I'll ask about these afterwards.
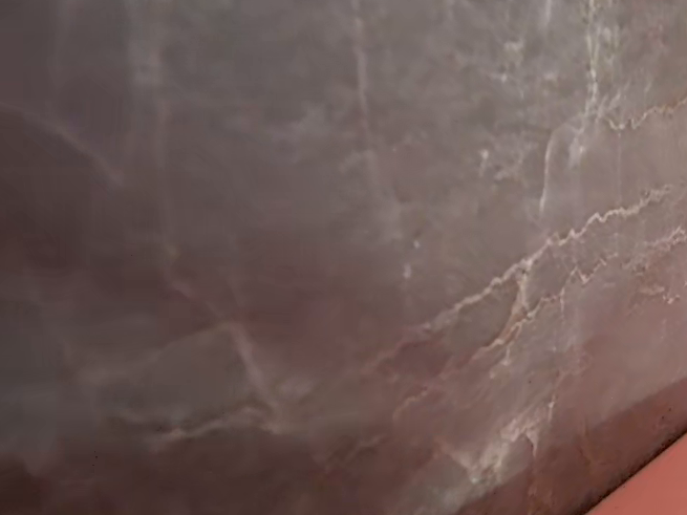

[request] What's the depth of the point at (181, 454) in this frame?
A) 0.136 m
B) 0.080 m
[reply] B) 0.080 m
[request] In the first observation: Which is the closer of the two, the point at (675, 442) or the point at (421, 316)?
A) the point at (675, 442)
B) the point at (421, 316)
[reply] B) the point at (421, 316)
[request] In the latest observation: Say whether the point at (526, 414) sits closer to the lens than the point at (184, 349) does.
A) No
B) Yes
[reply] A) No
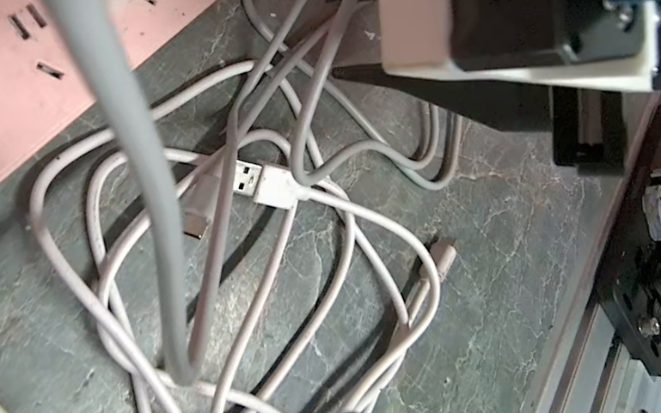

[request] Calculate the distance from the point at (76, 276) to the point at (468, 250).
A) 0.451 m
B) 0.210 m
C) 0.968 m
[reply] B) 0.210 m
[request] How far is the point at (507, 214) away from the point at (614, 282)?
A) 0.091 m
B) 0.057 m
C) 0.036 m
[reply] A) 0.091 m
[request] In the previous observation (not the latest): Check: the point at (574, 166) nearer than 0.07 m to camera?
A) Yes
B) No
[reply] B) No
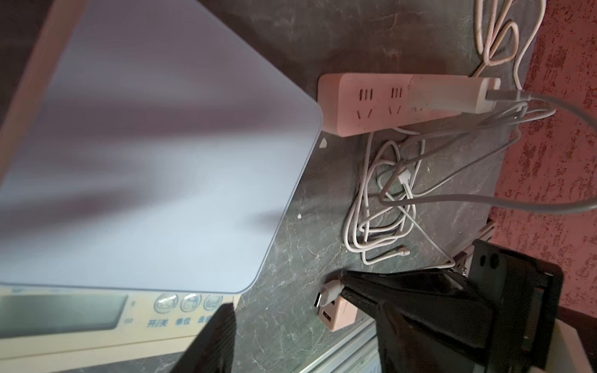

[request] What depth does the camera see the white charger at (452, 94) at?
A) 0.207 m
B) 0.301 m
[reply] A) 0.207 m
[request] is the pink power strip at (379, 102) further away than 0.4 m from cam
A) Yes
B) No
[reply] B) No
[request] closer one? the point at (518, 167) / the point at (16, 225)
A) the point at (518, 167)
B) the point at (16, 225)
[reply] B) the point at (16, 225)
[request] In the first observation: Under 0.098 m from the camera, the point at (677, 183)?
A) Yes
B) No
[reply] B) No
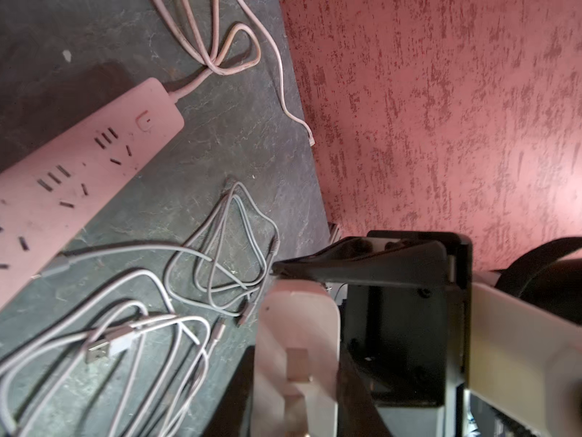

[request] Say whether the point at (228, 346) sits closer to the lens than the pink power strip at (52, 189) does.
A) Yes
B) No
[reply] B) No
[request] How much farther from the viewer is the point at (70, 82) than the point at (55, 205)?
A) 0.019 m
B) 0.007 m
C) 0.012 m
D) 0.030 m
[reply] D) 0.030 m
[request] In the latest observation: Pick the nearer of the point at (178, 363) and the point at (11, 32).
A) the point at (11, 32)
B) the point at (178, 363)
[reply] A) the point at (11, 32)
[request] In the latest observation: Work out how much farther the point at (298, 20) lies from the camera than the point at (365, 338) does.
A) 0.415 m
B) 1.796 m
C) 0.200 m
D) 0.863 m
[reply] A) 0.415 m
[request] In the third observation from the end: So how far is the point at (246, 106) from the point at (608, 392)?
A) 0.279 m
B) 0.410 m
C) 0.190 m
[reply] A) 0.279 m
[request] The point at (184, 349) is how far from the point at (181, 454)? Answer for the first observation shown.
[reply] 0.011 m
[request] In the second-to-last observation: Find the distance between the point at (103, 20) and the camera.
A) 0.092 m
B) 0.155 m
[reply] A) 0.092 m
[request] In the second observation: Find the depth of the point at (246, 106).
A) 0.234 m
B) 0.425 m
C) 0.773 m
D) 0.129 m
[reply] A) 0.234 m
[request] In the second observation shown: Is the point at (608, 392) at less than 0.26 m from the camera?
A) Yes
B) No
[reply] B) No
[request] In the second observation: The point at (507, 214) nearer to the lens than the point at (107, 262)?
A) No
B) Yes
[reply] A) No
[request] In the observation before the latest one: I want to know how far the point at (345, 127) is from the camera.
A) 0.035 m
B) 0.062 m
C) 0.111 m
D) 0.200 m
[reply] D) 0.200 m
